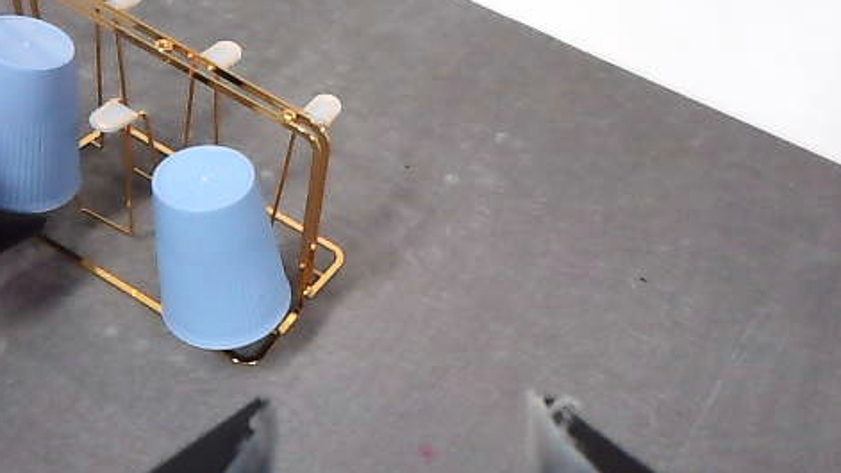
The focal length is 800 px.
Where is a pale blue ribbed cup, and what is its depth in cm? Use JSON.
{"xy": [16, 124], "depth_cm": 46.0}
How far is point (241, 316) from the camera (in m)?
0.49
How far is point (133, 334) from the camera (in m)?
0.53
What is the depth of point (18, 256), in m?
0.55
